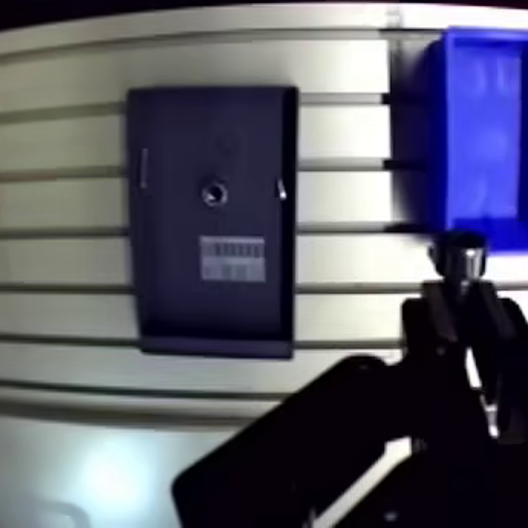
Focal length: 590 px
how long is the dark tray @ (173, 282)
20.8 cm
Give me the depth of the slotted table @ (14, 322).
46.7 cm
How far from the slotted table @ (14, 322) is the dark tray @ (173, 282)?
16.8 cm
Looking at this photo, what's the depth of the dark tray @ (173, 282)?
45.6 cm
